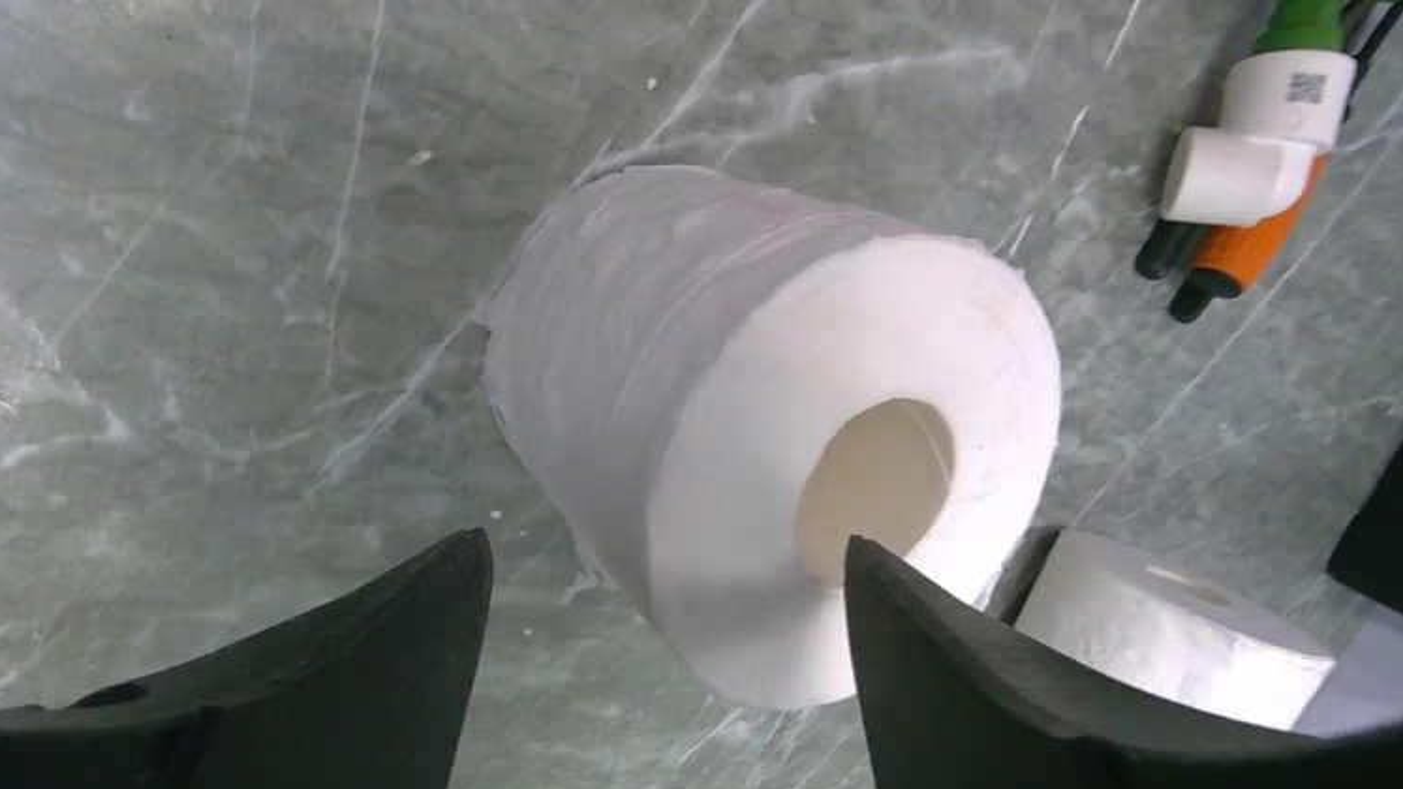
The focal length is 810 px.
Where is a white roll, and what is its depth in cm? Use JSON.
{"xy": [774, 365], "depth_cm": 13.6}
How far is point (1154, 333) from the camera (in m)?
0.36
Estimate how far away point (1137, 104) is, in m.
0.30
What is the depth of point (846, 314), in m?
0.14
